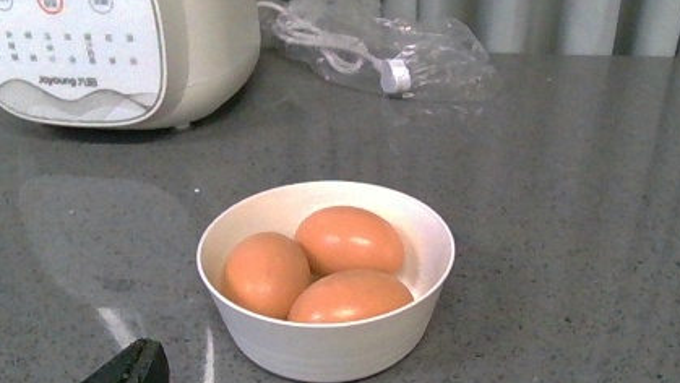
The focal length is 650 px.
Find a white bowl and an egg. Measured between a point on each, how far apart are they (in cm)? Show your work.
White bowl: pixel (301, 351), depth ≈ 26.4 cm
Egg: pixel (351, 294), depth ≈ 27.3 cm
Difference in the image plane ≈ 3.0 cm
Depth difference = 27.3 − 26.4 = 0.9 cm
Distance = √(difference in the image plane² + depth difference²) = √(3.0² + 0.9²) = 3.1 cm
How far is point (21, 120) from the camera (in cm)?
54.7
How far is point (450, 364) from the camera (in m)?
0.30
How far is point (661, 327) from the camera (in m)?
0.32
